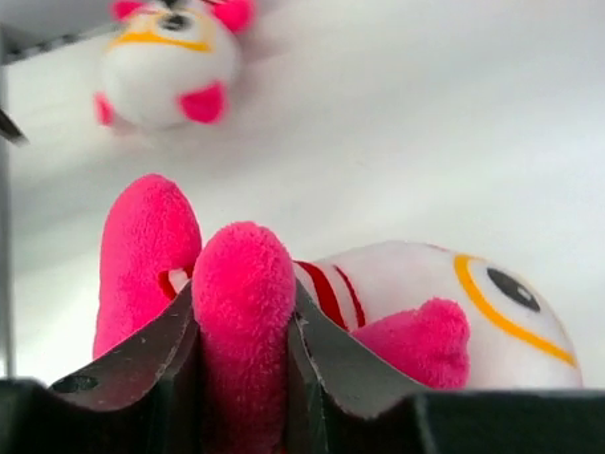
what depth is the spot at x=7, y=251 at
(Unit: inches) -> 16.3 in
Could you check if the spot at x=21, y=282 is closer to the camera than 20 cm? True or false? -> False
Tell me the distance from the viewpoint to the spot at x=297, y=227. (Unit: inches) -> 15.8 in
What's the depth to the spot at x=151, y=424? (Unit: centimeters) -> 6.5 cm
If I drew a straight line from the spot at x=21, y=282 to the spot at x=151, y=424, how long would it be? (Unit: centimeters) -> 39.2 cm
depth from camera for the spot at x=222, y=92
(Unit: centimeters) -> 41.4 cm
